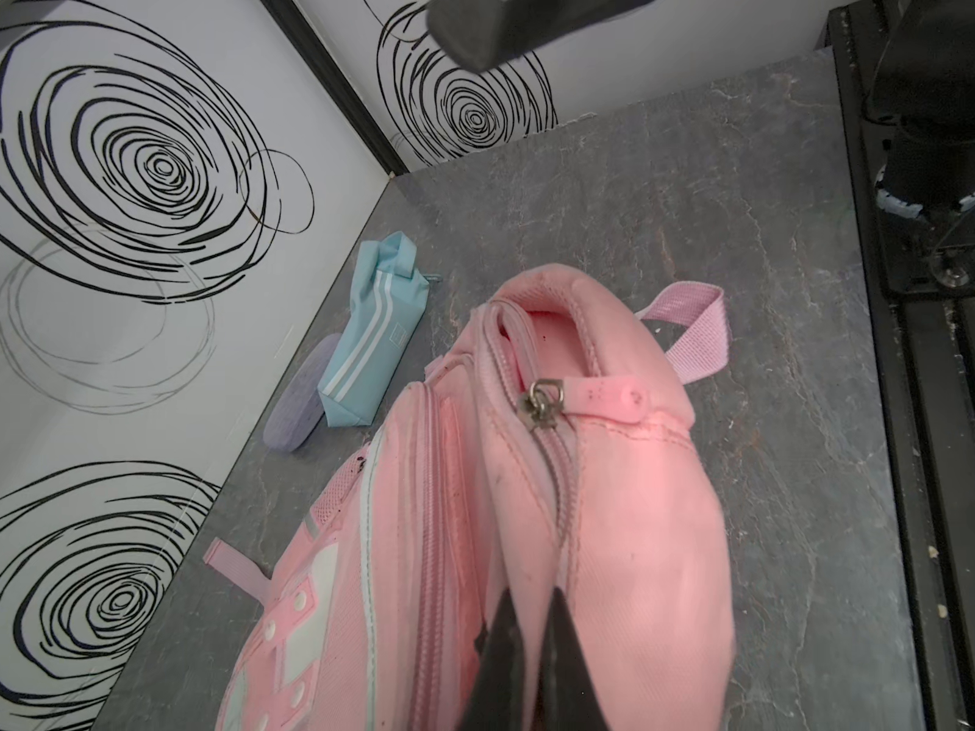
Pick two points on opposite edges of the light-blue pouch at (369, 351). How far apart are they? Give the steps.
Physical span ≈ 23.3 cm
Edge pixels: (347, 425), (405, 235)
Span in pixels = sqrt((405 - 347)^2 + (425 - 235)^2) = 199 px
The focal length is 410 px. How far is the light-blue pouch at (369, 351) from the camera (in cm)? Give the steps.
Distance = focal length * physical span / span in pixels = 410 * 23.3 / 199 = 48.0 cm
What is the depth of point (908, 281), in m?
0.303
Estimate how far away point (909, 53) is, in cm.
24.3
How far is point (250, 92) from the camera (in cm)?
61.7
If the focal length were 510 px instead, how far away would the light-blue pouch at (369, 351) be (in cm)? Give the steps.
Distance = focal length * physical span / span in pixels = 510 * 23.3 / 199 = 59.7 cm
